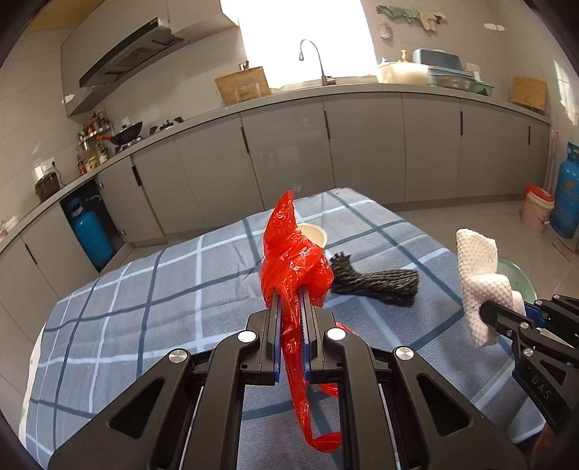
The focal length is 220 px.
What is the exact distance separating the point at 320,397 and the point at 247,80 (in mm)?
1650

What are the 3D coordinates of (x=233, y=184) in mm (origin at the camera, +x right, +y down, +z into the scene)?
(-311, -305, 1248)

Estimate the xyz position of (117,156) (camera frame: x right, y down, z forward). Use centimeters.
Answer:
(-117.1, -55.7, 114.5)

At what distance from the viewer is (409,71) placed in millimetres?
792

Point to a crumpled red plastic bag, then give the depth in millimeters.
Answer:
[290,268], 113 millimeters

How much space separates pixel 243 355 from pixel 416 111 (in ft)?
4.255

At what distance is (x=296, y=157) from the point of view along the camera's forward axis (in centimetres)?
113.3

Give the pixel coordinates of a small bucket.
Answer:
(536, 213)

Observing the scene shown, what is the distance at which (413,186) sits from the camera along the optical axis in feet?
3.782

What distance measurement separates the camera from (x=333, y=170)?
45.64 inches

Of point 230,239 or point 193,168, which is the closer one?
point 230,239

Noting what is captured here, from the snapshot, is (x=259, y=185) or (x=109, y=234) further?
(x=109, y=234)

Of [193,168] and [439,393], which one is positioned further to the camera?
[193,168]

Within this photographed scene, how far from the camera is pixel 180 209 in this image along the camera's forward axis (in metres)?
1.370

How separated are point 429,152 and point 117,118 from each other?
2594 mm

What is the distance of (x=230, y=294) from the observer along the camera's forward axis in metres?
0.306

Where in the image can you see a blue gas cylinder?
(566, 192)

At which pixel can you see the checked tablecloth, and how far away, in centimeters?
[145, 289], 34.9 centimeters

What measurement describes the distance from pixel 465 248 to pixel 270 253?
16.0cm

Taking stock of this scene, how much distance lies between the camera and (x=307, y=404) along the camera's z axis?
0.099 meters

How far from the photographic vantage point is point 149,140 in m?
1.092
